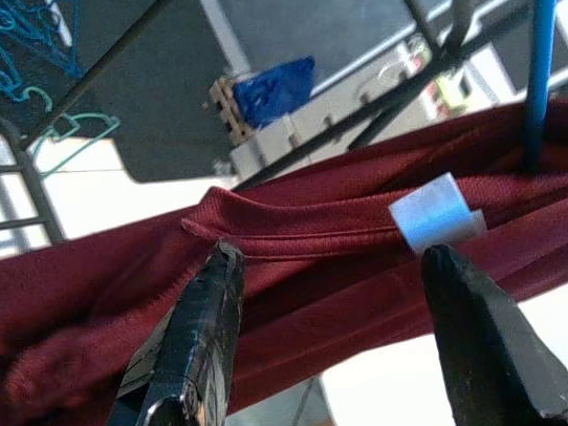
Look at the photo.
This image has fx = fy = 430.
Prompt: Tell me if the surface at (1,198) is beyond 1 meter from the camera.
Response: No

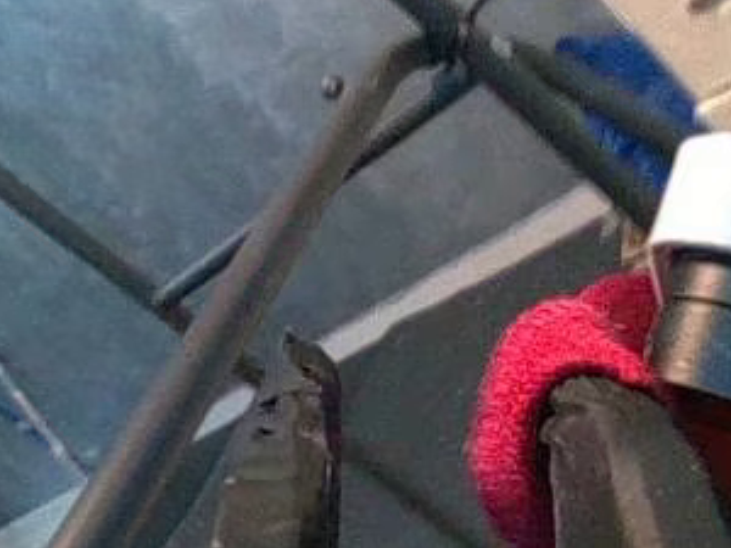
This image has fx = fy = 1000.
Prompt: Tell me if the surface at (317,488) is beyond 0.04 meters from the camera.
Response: Yes

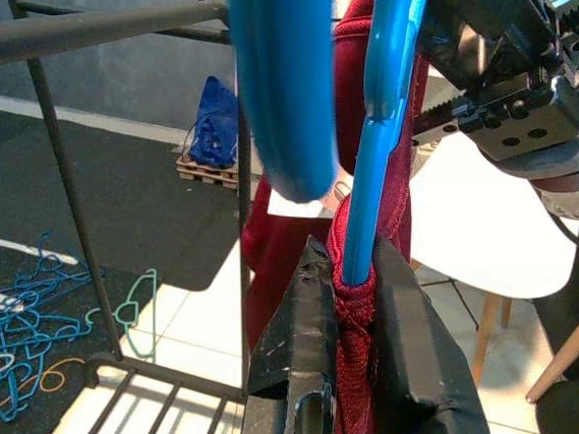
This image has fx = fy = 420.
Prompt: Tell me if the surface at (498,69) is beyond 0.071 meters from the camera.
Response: Yes

